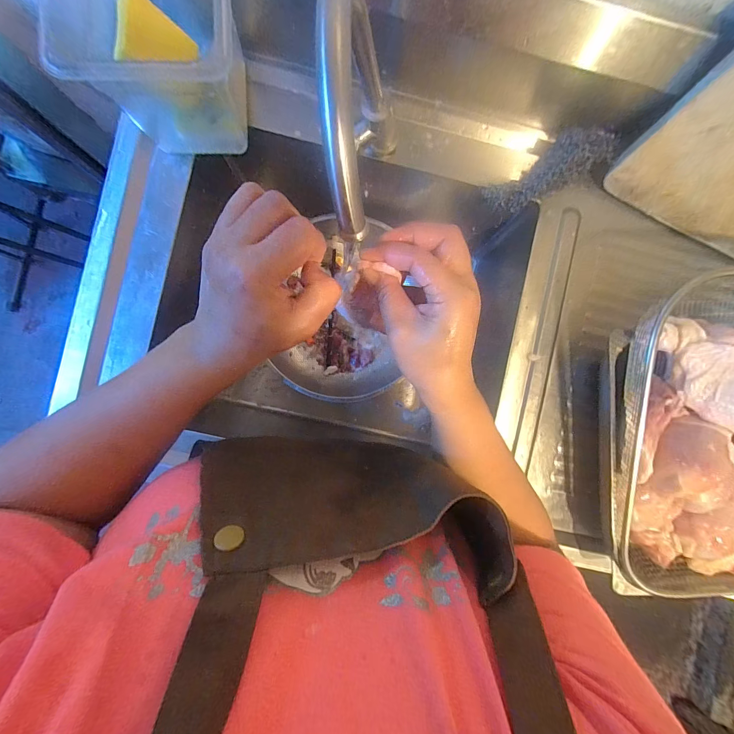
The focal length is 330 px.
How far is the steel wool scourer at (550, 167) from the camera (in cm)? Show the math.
Endpoints: (486, 202), (615, 132)
Actual span ~ 18.9 cm
Span in pixels = sqrt((615 - 486)**2 + (202 - 132)**2) = 147 px
Distance from the camera = focal length * actual span / span in pixels = 330 * 18.9 / 147 = 42.4 cm
